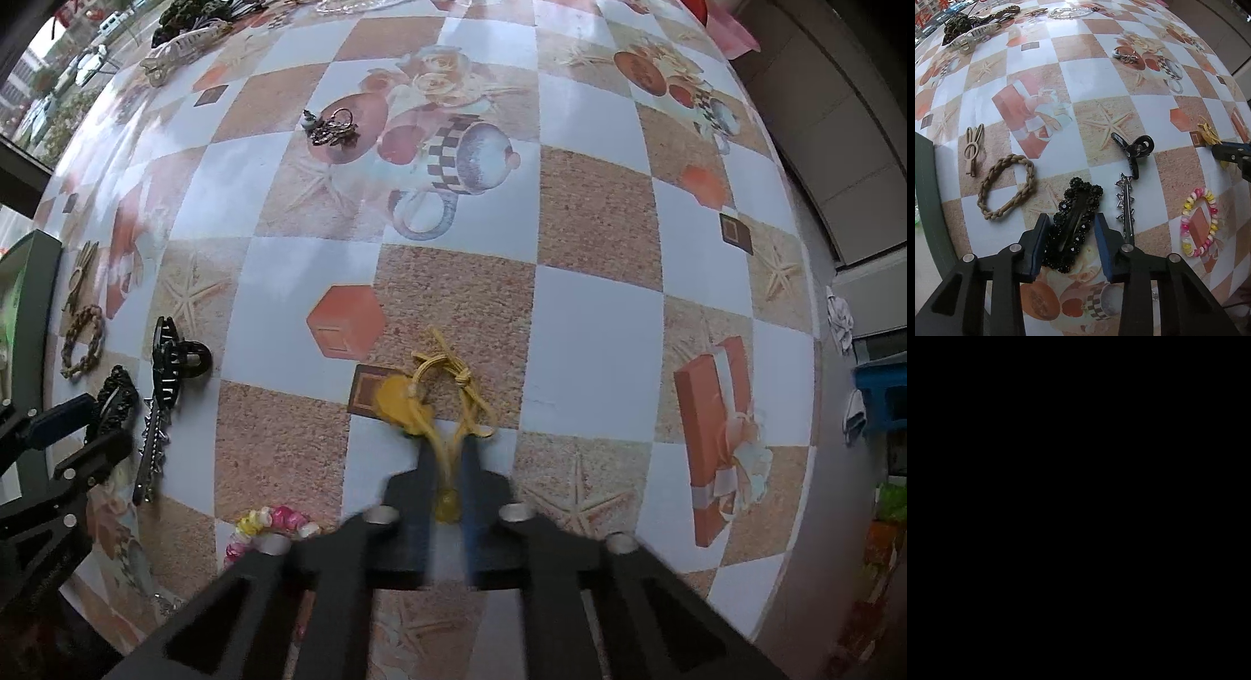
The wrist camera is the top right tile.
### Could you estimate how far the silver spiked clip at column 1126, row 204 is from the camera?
12.7 centimetres.

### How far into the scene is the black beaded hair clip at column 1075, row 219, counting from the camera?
It's roughly 11.9 centimetres from the lens.

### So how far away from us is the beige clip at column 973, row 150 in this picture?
Its depth is about 13.0 centimetres.

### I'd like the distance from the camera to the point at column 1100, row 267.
Roughly 11.9 centimetres.

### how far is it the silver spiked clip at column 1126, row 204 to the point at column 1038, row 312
Best guess: 13.7 centimetres.

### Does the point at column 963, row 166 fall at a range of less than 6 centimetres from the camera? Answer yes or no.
No.

